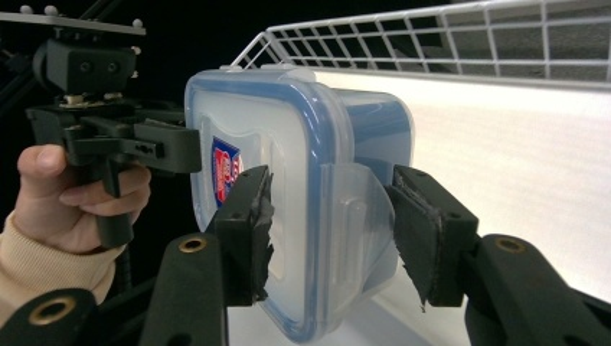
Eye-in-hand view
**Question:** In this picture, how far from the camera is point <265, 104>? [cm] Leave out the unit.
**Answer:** 9.7

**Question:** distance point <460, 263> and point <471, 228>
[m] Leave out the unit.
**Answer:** 0.008

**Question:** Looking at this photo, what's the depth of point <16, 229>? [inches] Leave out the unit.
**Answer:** 9.4

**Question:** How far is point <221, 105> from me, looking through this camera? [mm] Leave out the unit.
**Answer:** 143

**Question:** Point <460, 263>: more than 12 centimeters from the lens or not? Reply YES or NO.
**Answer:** NO.

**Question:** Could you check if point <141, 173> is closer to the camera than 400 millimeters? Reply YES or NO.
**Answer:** YES.

